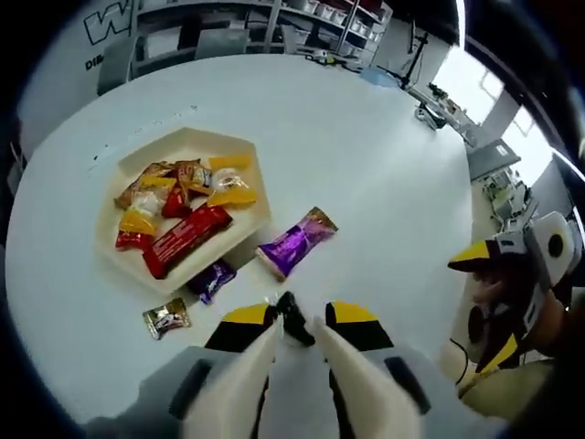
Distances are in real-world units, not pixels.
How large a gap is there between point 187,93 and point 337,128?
37.0 cm

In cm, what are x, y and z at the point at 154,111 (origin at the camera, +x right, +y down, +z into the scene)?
(-30.6, -23.4, 28.3)

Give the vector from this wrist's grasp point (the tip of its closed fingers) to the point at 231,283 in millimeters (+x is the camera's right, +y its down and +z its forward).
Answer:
(-55, 7, 35)

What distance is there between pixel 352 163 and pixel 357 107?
31.0 centimetres

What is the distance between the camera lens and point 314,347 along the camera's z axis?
14.3 cm

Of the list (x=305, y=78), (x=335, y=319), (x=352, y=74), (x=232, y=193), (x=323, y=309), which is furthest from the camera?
(x=352, y=74)

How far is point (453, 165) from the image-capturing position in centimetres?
48.5

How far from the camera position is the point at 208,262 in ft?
0.477

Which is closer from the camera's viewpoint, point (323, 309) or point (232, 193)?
point (323, 309)

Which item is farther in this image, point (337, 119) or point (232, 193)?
point (337, 119)

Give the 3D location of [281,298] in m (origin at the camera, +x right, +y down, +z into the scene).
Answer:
(-0.013, 0.070, 0.159)

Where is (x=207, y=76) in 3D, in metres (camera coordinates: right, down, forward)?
(-0.274, -0.443, 0.429)

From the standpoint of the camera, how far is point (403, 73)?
1.234 metres

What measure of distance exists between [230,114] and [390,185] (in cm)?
31.2

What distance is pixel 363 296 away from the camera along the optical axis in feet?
0.588

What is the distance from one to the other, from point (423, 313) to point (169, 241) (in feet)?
0.948

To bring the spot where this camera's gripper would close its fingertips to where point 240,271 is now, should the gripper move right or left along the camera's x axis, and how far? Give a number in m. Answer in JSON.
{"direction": "left", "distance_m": 0.048}

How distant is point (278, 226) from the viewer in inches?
7.98

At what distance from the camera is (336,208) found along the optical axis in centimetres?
23.4

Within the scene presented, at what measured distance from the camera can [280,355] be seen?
5.25 inches

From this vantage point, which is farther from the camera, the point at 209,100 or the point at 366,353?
the point at 209,100

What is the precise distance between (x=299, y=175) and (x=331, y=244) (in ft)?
0.340

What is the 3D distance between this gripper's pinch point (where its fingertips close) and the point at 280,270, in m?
0.046

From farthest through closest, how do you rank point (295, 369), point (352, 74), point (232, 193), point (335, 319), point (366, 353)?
point (352, 74)
point (232, 193)
point (295, 369)
point (335, 319)
point (366, 353)

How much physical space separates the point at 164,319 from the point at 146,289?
0.038m

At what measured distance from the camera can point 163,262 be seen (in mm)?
134

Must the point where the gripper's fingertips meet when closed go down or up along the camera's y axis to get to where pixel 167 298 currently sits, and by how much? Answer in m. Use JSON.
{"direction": "down", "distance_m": 0.021}
